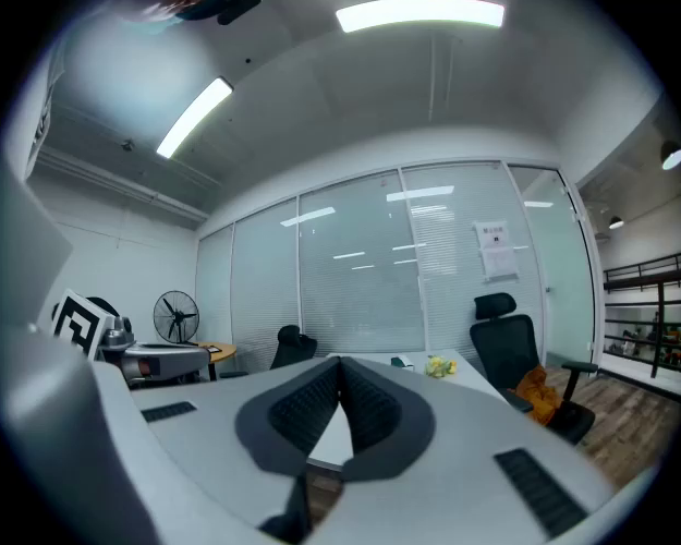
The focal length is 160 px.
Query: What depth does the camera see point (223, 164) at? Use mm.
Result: Somewhere near 2290 mm.
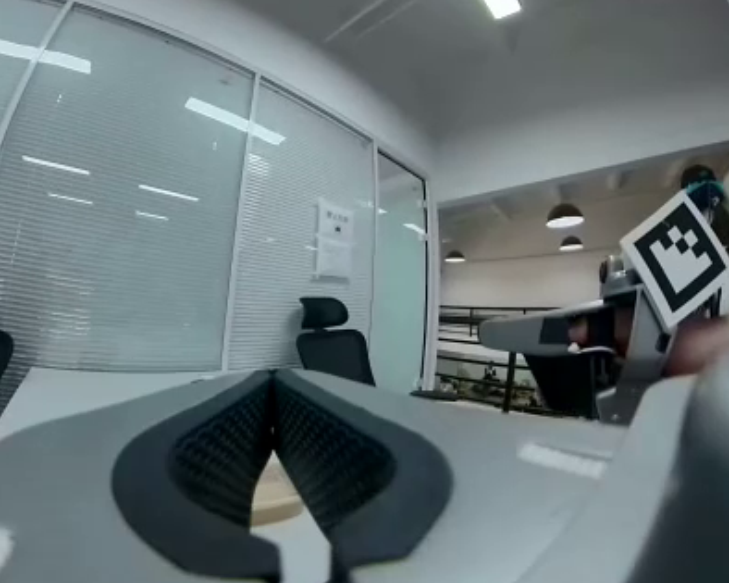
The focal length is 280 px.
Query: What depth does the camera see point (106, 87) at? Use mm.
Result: Somewhere near 625 mm.
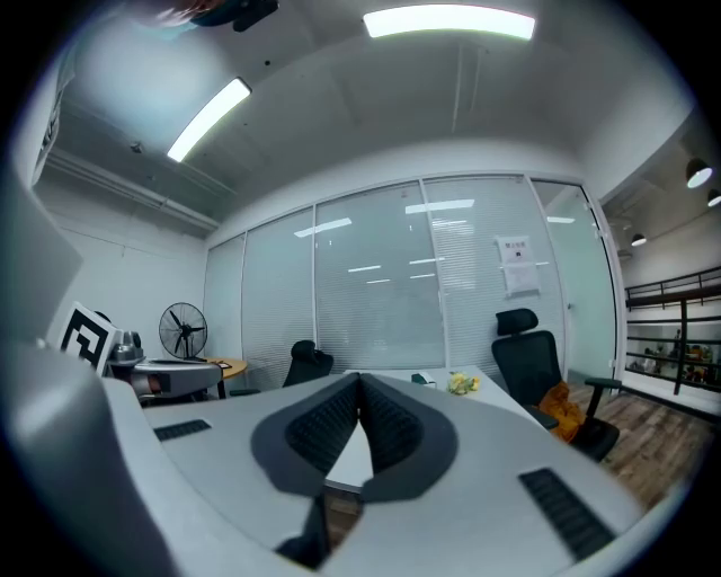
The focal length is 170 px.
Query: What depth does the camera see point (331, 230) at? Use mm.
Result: Somewhere near 1579 mm.
